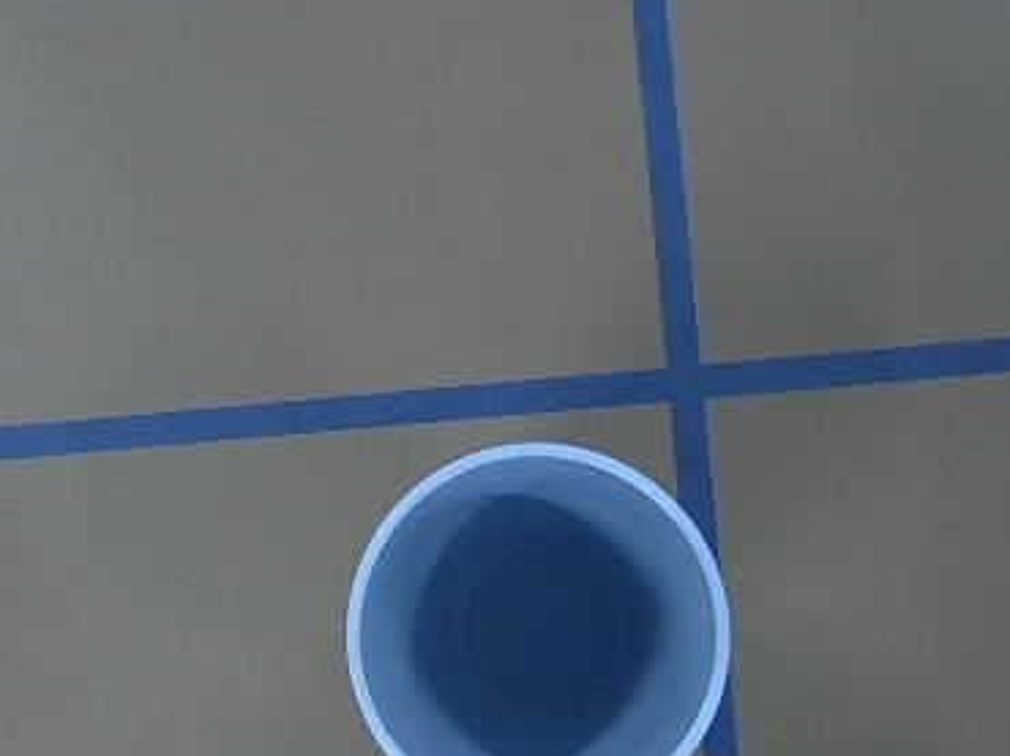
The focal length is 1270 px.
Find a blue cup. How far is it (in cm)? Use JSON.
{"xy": [539, 609], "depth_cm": 36.5}
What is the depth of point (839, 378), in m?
0.368
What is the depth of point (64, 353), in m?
0.381
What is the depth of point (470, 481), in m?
0.275
